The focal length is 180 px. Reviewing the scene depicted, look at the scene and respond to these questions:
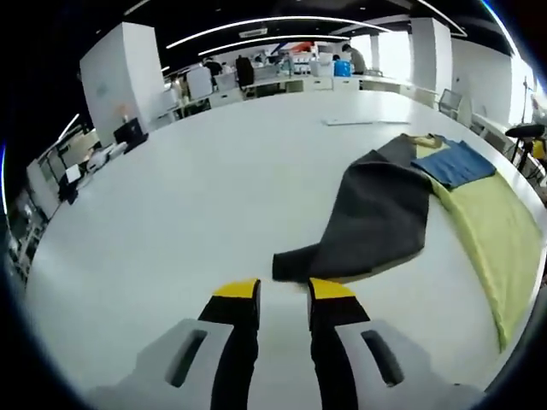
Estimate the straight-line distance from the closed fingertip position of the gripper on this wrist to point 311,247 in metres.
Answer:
0.051

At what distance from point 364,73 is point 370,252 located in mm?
4716

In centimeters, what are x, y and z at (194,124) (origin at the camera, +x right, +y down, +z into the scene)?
(-36.5, -32.8, 64.7)

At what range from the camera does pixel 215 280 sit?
152 mm

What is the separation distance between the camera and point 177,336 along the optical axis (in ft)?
0.157

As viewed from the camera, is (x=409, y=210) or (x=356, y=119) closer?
(x=409, y=210)

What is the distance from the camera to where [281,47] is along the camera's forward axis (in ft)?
14.843

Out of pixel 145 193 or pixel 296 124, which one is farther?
pixel 296 124

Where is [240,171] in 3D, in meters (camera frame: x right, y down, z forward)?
(-0.067, -0.051, 0.290)

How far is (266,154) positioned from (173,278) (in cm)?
25.3

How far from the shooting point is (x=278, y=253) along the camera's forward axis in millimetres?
169

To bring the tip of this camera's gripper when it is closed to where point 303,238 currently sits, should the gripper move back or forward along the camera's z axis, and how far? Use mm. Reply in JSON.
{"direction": "forward", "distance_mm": 53}

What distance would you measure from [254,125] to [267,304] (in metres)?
0.450

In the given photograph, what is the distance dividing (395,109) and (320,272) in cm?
69.2

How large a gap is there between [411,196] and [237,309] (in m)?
0.229

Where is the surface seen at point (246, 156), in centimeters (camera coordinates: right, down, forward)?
(-6.5, -8.5, 32.7)

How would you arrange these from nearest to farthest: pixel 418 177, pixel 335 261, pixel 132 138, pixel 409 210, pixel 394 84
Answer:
pixel 335 261 → pixel 409 210 → pixel 418 177 → pixel 132 138 → pixel 394 84

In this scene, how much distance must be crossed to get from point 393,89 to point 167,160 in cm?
323.7

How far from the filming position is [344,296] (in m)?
0.082

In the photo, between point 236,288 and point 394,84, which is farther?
point 394,84

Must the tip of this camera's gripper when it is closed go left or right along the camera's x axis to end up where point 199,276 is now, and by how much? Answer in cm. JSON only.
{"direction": "left", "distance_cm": 7.9}

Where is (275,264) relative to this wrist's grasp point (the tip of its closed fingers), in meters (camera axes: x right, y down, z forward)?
(-0.003, 0.004, 0.028)

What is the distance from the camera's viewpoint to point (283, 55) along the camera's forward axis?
4361mm

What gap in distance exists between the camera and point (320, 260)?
0.491 ft

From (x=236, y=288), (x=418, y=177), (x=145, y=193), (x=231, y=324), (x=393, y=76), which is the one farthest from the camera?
(x=393, y=76)

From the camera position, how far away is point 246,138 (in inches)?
15.69

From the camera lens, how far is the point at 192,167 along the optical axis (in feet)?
1.088
